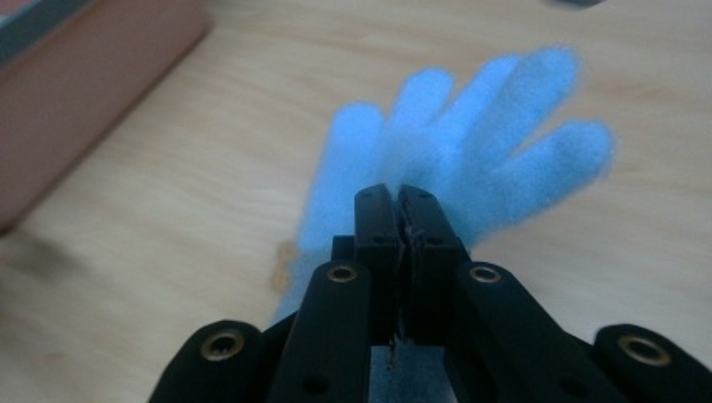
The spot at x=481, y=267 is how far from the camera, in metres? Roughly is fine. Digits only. 0.07
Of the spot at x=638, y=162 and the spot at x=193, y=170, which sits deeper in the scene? spot at x=193, y=170
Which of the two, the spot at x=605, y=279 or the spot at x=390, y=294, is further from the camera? spot at x=605, y=279
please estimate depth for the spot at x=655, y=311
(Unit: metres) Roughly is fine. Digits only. 0.17
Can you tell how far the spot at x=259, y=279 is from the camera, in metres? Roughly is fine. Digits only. 0.20
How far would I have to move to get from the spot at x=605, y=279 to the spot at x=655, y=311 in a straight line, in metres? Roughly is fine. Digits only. 0.02
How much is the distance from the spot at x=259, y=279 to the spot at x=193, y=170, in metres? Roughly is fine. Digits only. 0.09
